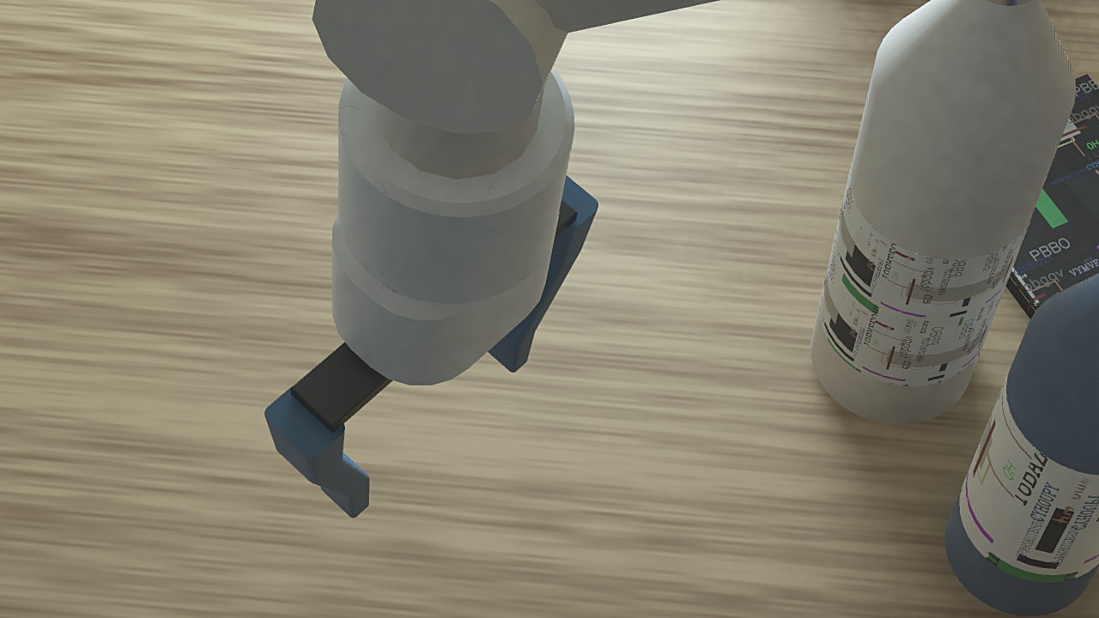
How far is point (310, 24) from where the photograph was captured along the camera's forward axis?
1.140m

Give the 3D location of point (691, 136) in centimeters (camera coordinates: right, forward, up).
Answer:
(8.4, 109.3, 10.1)

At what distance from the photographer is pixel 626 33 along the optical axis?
44.74 inches

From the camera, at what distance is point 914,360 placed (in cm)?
93.3

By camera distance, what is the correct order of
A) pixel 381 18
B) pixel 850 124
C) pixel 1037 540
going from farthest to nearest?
1. pixel 850 124
2. pixel 1037 540
3. pixel 381 18

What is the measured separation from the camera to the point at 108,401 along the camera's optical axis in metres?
0.994

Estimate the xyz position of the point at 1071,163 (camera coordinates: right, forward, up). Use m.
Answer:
(0.300, 1.066, 0.083)

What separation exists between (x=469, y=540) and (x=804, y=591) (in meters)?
0.171

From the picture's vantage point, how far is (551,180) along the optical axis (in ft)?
1.801

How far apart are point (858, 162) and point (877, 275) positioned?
0.060 metres

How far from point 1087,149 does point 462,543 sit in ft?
1.413

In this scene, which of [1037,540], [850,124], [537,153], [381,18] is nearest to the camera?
[381,18]

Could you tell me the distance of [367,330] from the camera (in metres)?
0.611

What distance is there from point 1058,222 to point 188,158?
49.9 centimetres

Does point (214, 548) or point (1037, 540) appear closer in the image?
point (1037, 540)

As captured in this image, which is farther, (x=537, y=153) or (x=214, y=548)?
(x=214, y=548)

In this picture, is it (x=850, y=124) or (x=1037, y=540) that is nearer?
(x=1037, y=540)

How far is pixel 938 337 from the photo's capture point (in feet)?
3.004

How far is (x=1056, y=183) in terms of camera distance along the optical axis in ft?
3.472

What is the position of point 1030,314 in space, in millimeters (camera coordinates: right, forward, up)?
(265, 1022, -3)

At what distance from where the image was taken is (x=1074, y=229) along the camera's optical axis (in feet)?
3.414

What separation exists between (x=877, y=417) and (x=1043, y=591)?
132mm

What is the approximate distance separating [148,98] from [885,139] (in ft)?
1.591
